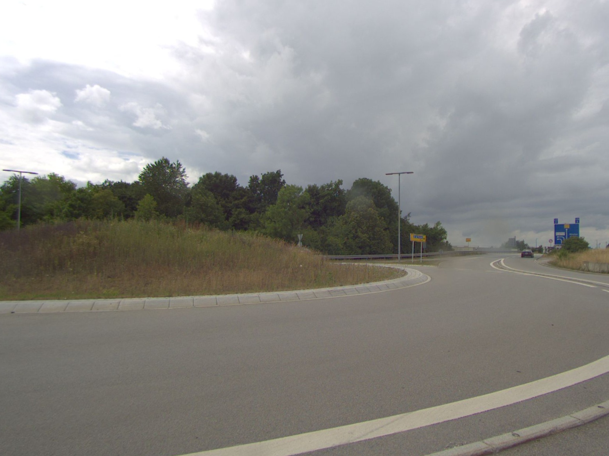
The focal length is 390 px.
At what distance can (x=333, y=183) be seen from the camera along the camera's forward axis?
64602 mm

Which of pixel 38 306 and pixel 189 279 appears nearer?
pixel 38 306

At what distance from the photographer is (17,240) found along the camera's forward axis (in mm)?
15449

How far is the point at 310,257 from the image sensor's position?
18.7 meters

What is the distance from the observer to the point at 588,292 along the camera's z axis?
1189cm

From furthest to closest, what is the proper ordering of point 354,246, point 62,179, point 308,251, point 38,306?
point 62,179
point 354,246
point 308,251
point 38,306

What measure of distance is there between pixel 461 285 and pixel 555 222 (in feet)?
217

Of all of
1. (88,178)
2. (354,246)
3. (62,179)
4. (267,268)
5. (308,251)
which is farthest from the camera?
(62,179)

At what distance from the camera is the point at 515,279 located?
1589cm

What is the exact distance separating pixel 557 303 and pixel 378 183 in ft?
205

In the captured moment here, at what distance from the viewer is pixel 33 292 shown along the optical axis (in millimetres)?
10082

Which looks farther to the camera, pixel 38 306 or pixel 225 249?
pixel 225 249

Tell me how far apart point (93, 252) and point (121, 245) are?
112 centimetres

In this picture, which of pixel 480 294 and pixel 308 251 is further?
pixel 308 251

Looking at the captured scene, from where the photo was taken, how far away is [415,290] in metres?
11.2

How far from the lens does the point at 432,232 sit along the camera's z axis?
67.7 meters

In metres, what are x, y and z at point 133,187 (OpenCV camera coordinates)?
(-26.87, -6.15, 61.57)

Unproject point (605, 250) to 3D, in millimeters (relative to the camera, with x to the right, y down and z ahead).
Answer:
(27178, 1978, 34020)

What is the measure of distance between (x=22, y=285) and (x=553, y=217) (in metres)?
75.6

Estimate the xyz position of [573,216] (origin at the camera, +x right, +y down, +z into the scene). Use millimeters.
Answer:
(45801, -1901, 64398)

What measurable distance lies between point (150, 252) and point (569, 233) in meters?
64.2

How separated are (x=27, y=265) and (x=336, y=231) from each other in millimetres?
38274

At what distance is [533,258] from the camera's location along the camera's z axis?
5191 cm
